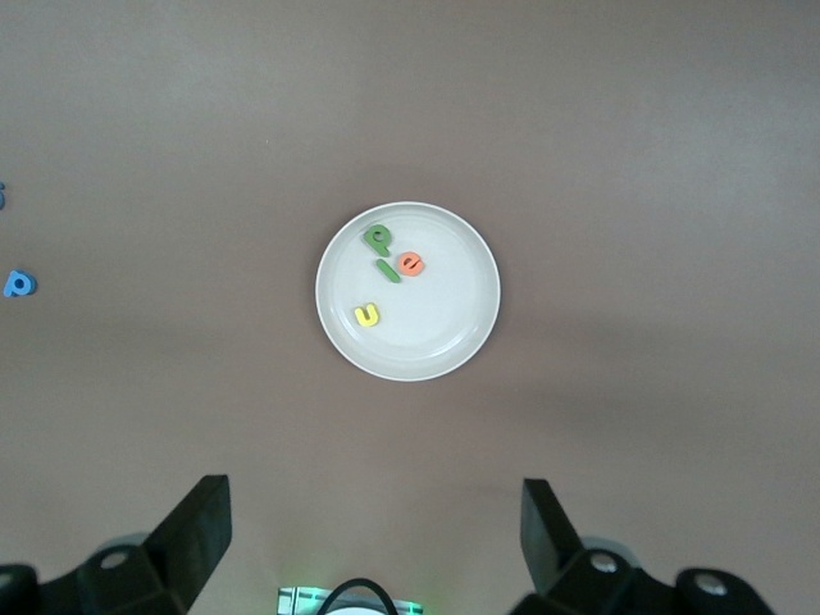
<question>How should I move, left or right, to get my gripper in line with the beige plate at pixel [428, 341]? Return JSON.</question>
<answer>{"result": "right"}</answer>
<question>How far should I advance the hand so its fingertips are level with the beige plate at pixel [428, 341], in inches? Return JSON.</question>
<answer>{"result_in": 15.8}</answer>
